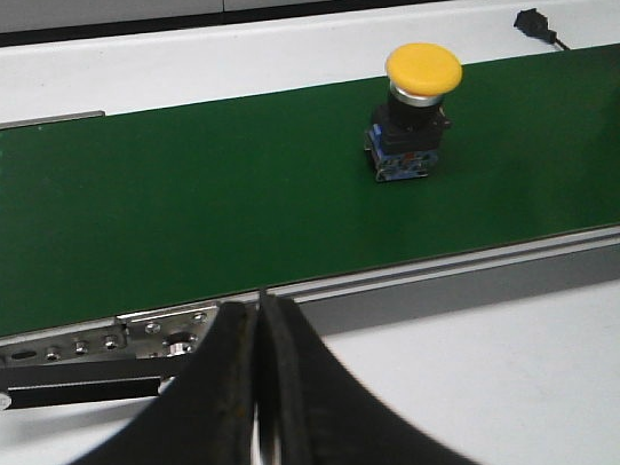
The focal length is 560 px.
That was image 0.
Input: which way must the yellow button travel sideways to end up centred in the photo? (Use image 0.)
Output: left
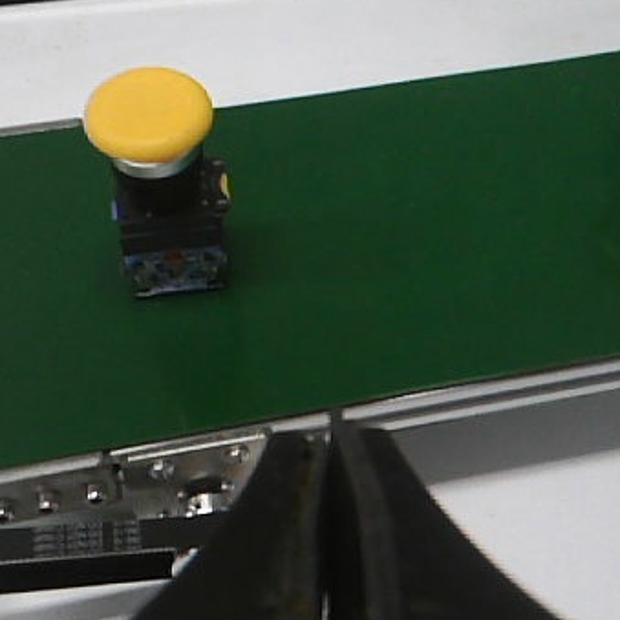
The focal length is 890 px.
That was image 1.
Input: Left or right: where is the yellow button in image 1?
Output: left
